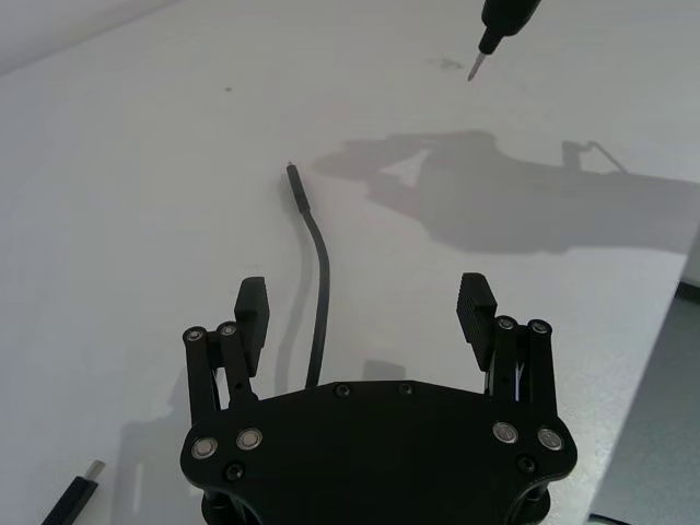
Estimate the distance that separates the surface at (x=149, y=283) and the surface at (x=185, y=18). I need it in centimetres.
34.0

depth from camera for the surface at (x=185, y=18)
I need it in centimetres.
45.5

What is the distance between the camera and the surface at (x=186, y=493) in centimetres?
18.9

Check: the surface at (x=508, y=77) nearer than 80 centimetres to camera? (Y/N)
Y

